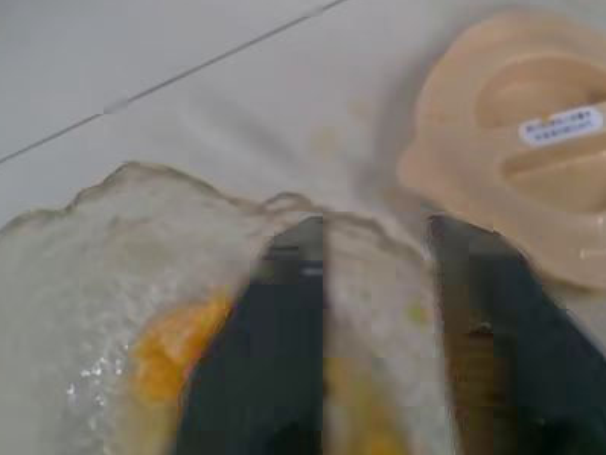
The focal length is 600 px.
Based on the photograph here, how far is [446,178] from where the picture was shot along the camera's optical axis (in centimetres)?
26.0

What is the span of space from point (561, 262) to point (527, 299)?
198mm

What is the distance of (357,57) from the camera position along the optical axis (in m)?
0.313

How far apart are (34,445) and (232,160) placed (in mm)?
143

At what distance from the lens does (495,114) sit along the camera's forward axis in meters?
0.287

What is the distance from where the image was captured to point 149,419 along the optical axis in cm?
23.5

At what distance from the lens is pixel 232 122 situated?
0.299m

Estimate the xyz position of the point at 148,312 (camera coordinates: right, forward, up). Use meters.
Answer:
(-0.061, 0.244, -0.033)

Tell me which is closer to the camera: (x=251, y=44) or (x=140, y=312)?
(x=140, y=312)

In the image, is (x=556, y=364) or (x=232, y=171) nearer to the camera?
(x=556, y=364)

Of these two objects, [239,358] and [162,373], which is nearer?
[239,358]

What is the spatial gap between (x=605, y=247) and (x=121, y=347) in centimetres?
20.4

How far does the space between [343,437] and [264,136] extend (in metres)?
0.144

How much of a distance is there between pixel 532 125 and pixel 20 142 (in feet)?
0.799

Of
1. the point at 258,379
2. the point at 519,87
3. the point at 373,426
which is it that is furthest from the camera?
the point at 519,87

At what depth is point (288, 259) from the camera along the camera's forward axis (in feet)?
0.268

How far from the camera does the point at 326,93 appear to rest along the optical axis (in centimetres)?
30.4

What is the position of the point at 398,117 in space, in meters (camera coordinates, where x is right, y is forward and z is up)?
(0.047, 0.294, 0.054)

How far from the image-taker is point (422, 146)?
269mm

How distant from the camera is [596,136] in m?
0.266

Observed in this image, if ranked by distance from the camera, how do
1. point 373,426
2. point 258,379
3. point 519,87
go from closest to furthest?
point 258,379, point 373,426, point 519,87

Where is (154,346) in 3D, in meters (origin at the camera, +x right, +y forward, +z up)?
(-0.058, 0.240, -0.046)
